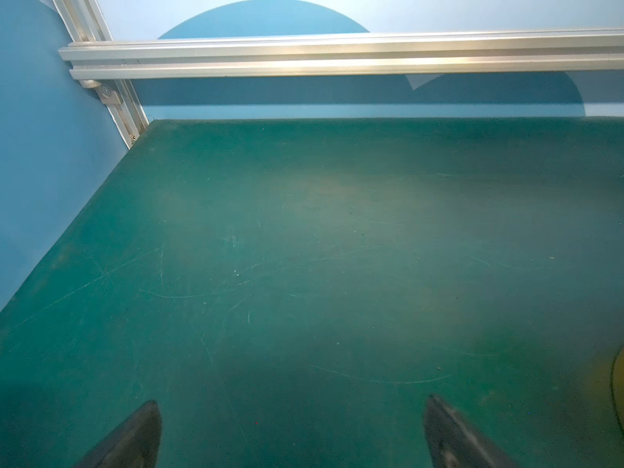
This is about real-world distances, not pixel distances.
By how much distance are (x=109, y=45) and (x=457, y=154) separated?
16.63 inches

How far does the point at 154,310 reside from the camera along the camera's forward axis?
0.179 m

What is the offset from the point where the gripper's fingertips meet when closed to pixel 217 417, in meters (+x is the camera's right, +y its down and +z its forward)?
(-0.045, 0.037, 0.048)

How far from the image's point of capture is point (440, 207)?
0.259m

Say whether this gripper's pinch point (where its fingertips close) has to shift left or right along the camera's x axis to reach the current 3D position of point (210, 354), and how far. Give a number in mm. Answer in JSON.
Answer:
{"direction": "left", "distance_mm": 57}

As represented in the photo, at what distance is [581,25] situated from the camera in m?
0.350

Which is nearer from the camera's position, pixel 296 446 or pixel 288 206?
pixel 296 446

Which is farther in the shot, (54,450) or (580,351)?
(580,351)

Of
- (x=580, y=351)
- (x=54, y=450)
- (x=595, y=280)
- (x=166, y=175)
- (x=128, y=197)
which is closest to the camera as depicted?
(x=54, y=450)

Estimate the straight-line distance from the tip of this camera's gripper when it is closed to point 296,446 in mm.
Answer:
63

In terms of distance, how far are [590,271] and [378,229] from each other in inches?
6.16

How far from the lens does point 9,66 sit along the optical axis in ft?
0.820

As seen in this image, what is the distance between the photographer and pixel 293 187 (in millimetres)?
275

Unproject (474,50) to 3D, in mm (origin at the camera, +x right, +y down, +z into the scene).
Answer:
(170, -181, 317)

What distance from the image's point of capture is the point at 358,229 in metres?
0.239

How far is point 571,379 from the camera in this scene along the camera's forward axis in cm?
16.2

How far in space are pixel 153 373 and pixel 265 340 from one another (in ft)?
0.236

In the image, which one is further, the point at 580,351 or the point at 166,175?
the point at 166,175

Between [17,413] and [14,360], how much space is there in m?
0.037

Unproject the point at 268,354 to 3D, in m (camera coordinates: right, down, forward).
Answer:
(-0.029, 0.073, 0.162)

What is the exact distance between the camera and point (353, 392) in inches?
5.92

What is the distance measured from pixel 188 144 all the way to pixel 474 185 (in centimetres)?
32.2

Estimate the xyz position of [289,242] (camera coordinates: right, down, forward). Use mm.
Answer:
(-20, 8, 225)

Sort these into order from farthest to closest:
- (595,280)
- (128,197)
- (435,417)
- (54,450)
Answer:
(128,197) > (595,280) > (54,450) > (435,417)

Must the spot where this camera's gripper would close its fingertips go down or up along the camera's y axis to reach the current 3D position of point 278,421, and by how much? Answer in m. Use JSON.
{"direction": "down", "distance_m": 0.038}

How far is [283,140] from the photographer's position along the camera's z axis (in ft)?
1.090

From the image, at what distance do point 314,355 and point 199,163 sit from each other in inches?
9.38
